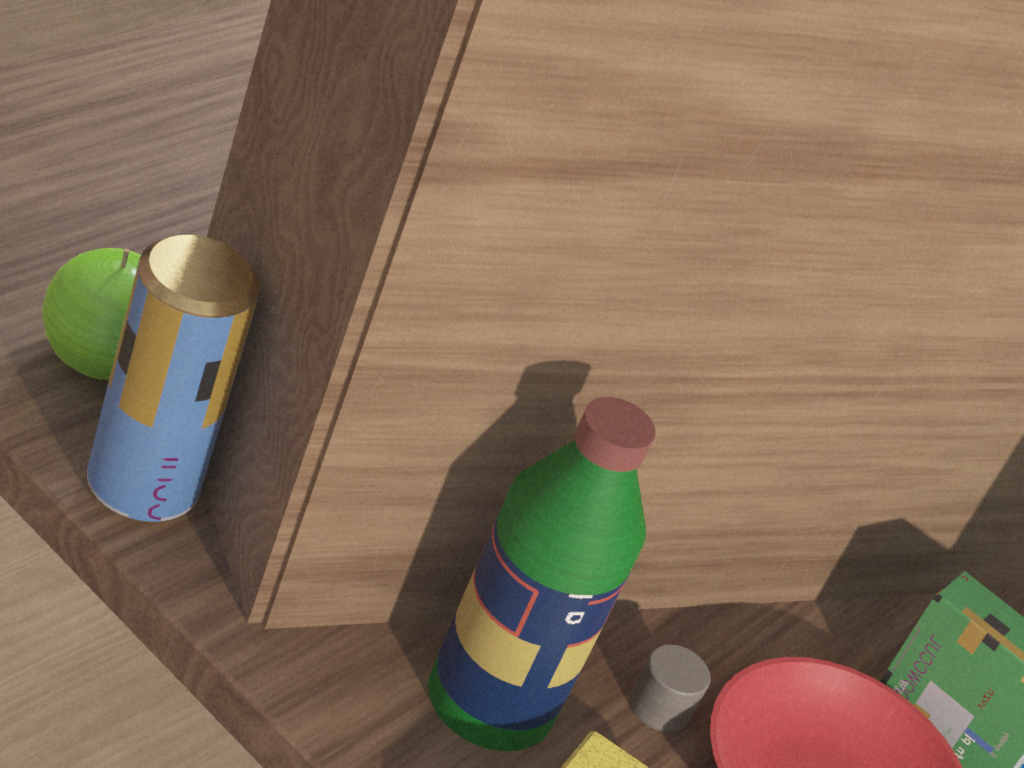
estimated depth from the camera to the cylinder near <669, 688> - 92 cm
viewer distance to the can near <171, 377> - 87 cm
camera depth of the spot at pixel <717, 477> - 94 cm
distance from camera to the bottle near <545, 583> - 83 cm
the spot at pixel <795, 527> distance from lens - 99 cm
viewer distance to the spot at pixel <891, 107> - 81 cm
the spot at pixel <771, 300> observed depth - 86 cm
